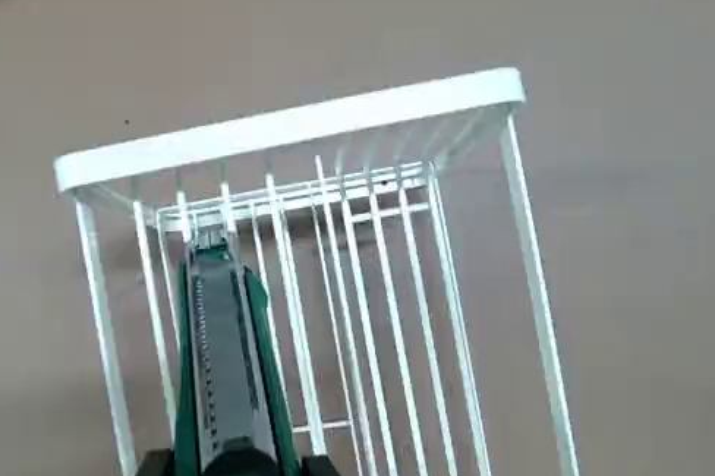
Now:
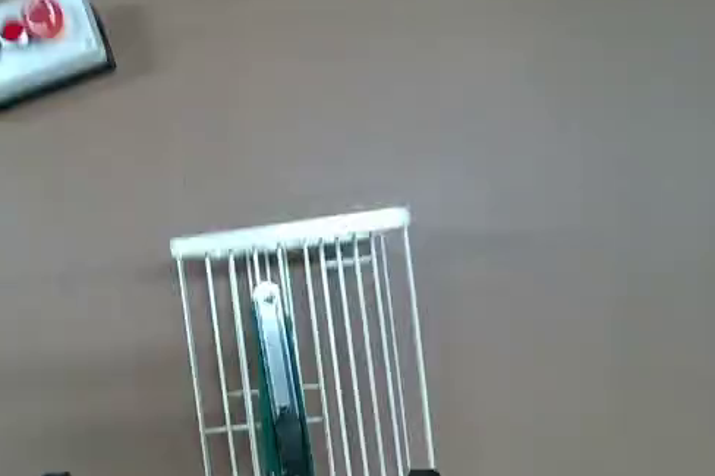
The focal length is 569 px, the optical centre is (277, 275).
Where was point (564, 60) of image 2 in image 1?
out of view
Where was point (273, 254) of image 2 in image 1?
[265, 219]
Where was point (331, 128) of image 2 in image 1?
[342, 27]
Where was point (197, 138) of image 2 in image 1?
[140, 57]
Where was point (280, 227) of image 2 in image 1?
[268, 120]
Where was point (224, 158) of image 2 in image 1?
[183, 85]
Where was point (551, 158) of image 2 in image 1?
[684, 49]
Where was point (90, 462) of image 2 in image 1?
out of view
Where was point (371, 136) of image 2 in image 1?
[403, 36]
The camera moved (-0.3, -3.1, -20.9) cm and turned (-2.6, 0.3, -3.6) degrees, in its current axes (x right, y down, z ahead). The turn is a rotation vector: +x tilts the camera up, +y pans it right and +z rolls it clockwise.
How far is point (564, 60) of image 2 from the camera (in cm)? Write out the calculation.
Match in image 1: out of view, so can't triangulate
Depth ≈ 57.5 cm
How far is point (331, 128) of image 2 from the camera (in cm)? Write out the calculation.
Match in image 1: (342, 27)
Lens distortion: small
With the camera's turn undone = (342, 27) rotated by (2.6, -0.3, 3.6) degrees = (357, 0)
Shift in y = 0 - 128 = -128 px
Pixels from centre = 0 - 275 = -275 px
Depth = (focal length · move down - pixels from centre · move ahead) / shift = (569 · (-3.1) - (-275) · (-20.9)) / (-128) = (-1763.9 - 5747.5) / (-128) = -7511.4 / (-128) = 58.7 cm
